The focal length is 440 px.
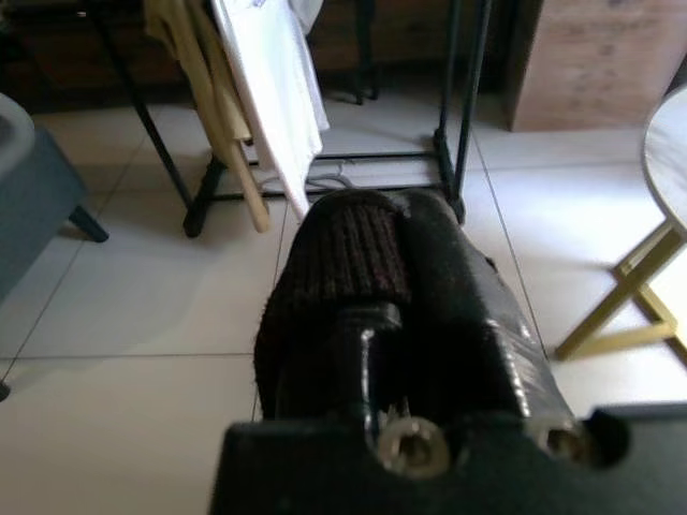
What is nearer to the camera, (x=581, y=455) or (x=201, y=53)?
(x=581, y=455)

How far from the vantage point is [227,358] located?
0.864 meters

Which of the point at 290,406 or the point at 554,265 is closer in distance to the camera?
the point at 290,406

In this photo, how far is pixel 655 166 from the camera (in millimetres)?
501

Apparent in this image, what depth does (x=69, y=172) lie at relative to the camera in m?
0.988

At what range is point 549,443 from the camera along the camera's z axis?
2.43 inches

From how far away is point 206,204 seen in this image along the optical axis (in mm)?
1152

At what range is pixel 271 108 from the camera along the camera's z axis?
76.4 centimetres

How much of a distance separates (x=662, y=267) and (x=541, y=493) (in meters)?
0.686

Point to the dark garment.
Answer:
(354, 268)

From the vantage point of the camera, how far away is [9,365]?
90.3 cm

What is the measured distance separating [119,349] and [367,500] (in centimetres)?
98.7

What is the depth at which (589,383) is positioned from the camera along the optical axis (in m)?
0.771

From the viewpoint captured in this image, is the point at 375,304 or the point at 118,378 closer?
the point at 375,304

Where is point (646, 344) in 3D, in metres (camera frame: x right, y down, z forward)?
(0.580, 0.179, 0.808)

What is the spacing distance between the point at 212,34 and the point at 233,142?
183 mm

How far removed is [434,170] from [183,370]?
0.816 meters

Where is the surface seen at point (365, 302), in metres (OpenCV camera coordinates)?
(0.005, 0.010, 0.088)
